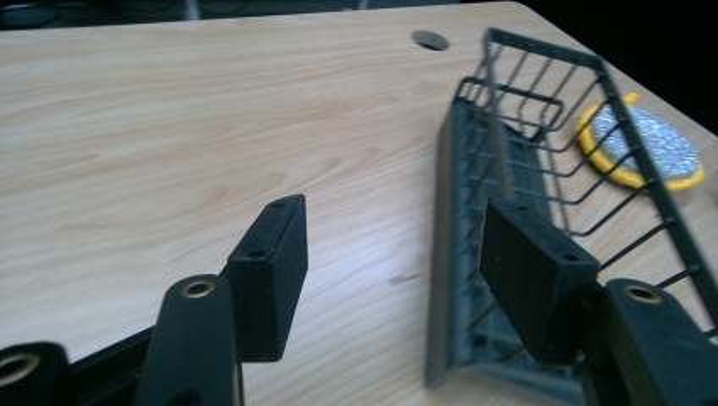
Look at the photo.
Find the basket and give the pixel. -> (542,170)
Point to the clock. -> no clock in this image
